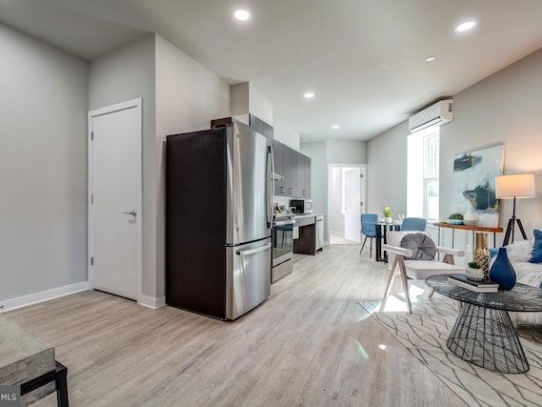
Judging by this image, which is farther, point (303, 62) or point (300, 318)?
point (303, 62)

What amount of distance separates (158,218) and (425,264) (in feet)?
9.20

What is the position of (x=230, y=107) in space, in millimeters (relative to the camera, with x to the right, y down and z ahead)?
(-602, -1399, 3975)

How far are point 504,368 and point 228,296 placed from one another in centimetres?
202

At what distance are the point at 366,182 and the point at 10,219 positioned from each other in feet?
23.5

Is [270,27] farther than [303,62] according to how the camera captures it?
No

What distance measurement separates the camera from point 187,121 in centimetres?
312

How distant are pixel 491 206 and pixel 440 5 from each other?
2602 mm

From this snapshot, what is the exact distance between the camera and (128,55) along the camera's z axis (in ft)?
9.59

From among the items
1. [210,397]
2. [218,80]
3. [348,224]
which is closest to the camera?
[210,397]

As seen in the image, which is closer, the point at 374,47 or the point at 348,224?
the point at 374,47

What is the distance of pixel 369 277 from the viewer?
160 inches

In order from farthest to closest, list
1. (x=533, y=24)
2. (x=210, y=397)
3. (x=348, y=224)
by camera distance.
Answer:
(x=348, y=224)
(x=533, y=24)
(x=210, y=397)

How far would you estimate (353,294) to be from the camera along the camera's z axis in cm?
333

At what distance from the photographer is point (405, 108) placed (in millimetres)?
5071

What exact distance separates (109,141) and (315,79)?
2768mm

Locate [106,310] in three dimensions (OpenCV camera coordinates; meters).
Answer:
(-1.63, 1.06, 2.65)

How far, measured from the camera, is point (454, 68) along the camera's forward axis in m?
3.57

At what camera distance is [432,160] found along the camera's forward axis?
531cm

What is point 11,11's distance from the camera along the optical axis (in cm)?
236

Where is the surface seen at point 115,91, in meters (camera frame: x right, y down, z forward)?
(-1.75, -1.25, 3.02)

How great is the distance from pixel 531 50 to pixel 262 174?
333cm

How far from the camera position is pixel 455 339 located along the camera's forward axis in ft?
7.19
